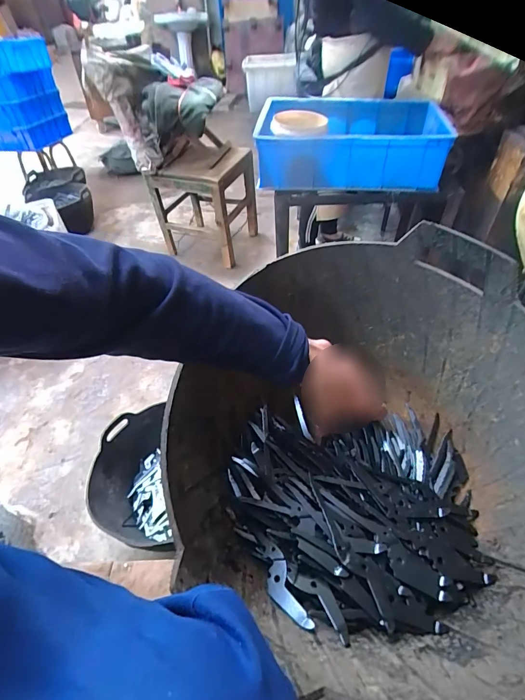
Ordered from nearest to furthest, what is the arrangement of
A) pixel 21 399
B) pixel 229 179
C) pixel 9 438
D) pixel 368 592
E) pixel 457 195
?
pixel 368 592, pixel 457 195, pixel 9 438, pixel 21 399, pixel 229 179

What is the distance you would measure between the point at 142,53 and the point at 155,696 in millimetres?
2391

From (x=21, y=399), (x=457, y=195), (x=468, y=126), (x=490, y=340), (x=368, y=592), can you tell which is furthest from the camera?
(x=21, y=399)

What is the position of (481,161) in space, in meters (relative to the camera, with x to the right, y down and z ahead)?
(0.821, -0.707, 1.362)

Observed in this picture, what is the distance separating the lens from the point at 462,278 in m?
0.42

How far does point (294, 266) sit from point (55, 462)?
121.5 centimetres

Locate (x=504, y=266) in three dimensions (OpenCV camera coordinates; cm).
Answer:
(25.0, -8.6, 37.5)

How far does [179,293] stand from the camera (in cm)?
27.5

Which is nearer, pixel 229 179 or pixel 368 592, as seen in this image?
pixel 368 592

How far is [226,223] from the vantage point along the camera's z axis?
1791mm

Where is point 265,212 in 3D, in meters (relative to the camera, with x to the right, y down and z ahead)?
(0.017, -0.900, 2.375)

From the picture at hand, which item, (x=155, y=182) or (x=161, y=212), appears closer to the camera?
(x=155, y=182)

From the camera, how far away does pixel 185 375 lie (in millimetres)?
393

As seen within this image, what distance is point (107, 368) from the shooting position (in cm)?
156.9

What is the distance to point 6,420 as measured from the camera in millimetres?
1431

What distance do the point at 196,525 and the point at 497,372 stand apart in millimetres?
372

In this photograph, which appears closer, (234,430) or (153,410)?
(234,430)

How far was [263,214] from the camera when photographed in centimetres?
233.3

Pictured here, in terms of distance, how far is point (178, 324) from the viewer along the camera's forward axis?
276 millimetres

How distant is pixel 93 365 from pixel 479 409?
60.01 inches

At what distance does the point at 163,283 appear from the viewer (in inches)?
10.43

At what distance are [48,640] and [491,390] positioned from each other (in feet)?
1.53

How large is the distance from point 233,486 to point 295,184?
0.87m
